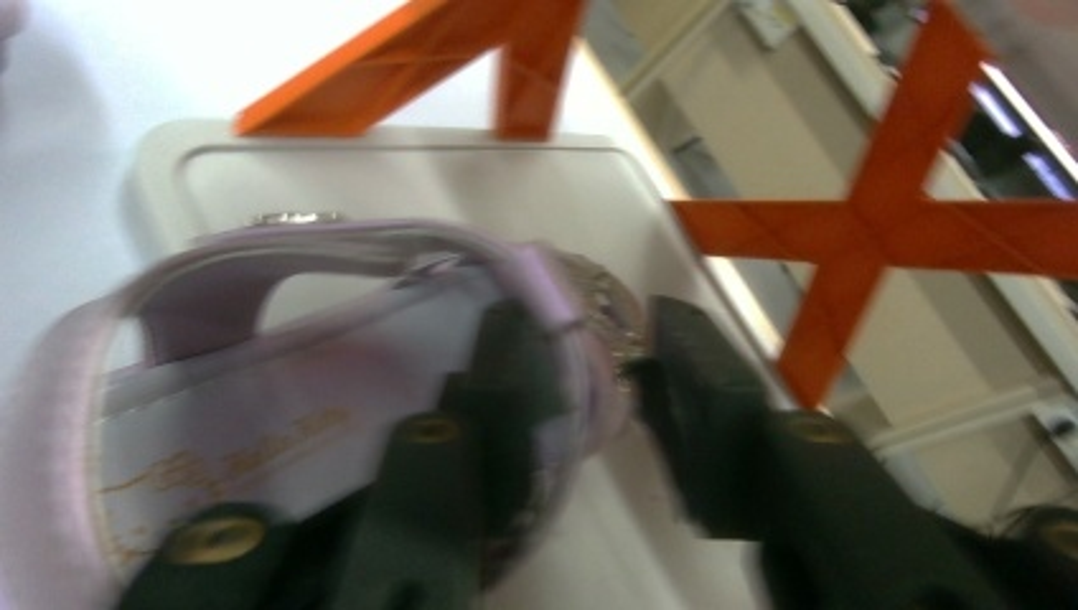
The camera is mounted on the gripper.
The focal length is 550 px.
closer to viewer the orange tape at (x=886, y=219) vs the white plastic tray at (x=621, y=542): The white plastic tray
